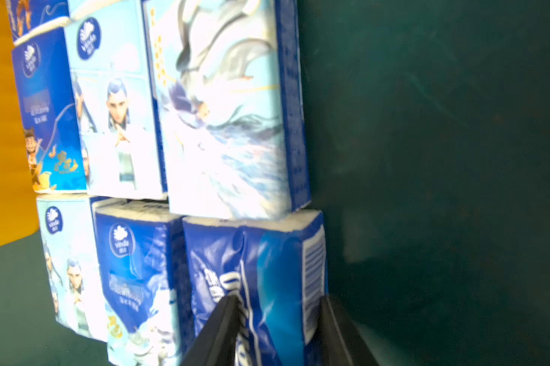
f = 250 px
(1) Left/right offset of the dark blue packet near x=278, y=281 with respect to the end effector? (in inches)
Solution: right 0.1 in
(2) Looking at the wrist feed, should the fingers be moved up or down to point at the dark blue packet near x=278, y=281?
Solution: up
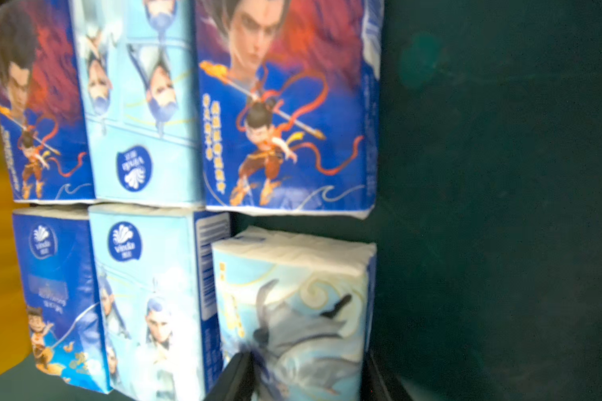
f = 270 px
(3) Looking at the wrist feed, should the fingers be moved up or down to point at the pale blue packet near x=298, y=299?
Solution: up
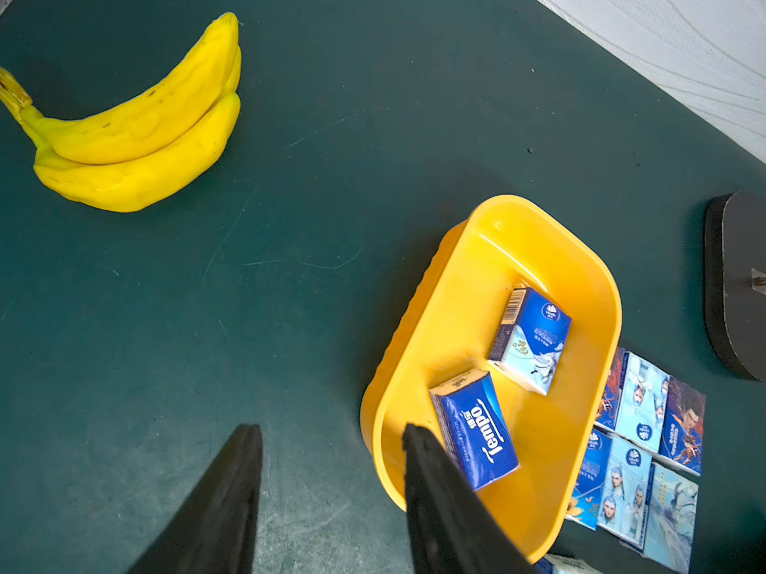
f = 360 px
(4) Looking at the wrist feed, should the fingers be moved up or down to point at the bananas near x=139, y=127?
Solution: up
